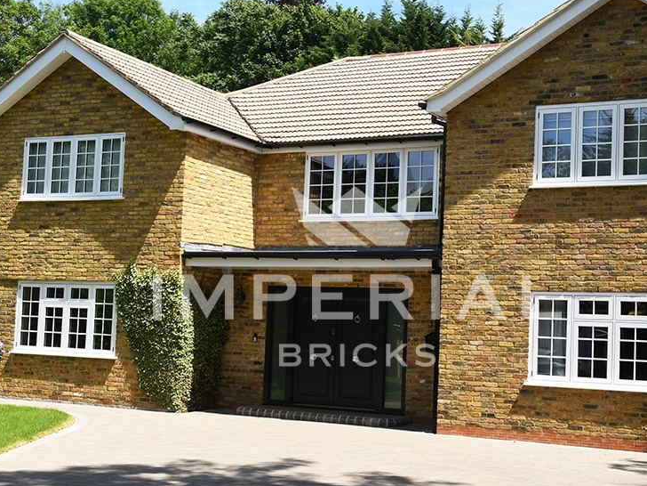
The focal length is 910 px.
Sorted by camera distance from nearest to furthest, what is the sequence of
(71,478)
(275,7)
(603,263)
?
1. (71,478)
2. (603,263)
3. (275,7)

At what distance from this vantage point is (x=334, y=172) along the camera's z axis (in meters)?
18.8

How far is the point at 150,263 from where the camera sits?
17.9 metres

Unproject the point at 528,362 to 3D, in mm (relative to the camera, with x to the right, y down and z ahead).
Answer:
(3287, 1917, 14406)

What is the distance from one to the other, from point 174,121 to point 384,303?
17.3 feet

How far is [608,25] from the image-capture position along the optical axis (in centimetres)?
1444

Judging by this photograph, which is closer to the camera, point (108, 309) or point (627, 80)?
point (627, 80)

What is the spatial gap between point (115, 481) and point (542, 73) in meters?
9.24

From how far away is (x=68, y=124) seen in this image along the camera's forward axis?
1909 centimetres

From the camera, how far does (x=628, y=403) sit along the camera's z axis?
13.6m

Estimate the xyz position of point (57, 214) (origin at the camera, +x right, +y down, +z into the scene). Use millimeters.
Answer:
(-5486, -590, 18986)

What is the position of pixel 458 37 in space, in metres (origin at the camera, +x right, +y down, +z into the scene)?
(5.21, -7.92, 35.27)

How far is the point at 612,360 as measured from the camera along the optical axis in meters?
13.8

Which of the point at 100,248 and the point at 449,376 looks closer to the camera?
the point at 449,376

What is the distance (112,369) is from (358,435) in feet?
18.9

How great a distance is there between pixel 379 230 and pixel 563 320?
4881 millimetres

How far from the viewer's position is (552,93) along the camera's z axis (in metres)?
14.7

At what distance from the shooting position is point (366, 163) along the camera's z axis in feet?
60.5

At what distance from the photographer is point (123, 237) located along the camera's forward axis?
59.8 ft

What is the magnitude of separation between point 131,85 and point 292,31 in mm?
22650

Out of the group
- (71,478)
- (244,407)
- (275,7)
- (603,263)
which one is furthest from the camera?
(275,7)

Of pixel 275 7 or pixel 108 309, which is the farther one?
pixel 275 7

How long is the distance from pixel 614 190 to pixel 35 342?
39.6 feet
